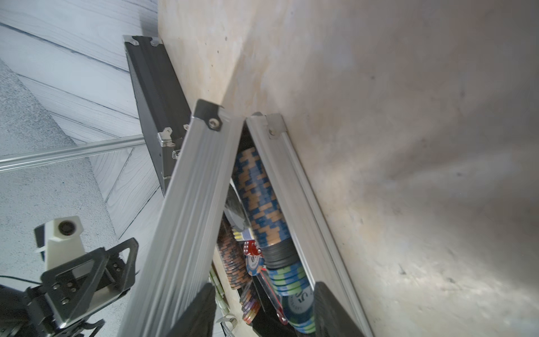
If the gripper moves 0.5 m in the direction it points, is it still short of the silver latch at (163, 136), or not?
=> No.
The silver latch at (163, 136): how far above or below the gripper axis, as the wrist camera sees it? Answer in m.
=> 0.007 up
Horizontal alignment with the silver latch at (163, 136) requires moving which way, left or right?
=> left
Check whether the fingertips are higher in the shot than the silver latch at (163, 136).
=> No.
